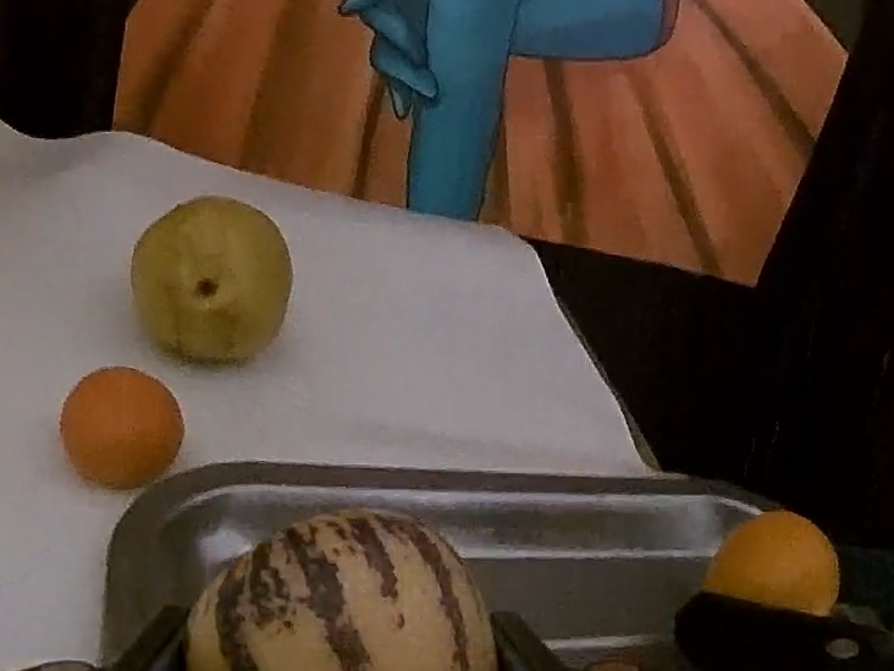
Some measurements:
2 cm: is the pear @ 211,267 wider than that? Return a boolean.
true

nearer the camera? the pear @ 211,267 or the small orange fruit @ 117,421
small orange fruit

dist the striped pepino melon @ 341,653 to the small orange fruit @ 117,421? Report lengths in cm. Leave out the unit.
13.2

